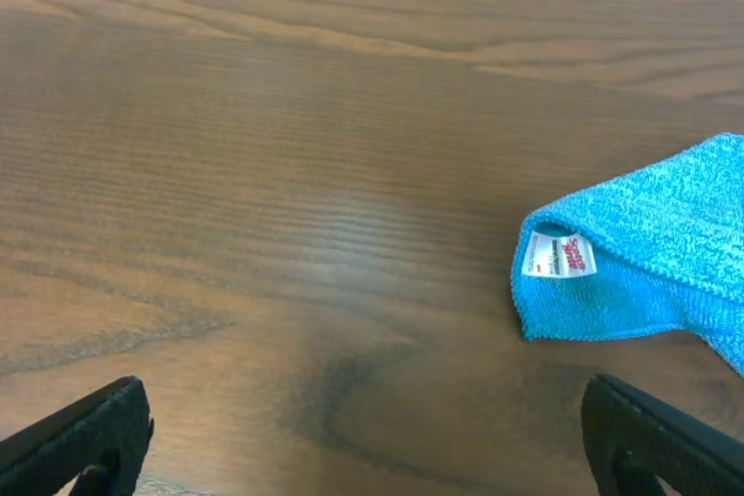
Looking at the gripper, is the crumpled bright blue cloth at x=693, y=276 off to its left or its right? Right.
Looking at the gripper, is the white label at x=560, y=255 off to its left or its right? Right.
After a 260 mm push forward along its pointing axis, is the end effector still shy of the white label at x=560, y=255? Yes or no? No.
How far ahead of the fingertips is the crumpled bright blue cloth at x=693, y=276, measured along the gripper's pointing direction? 85 mm.
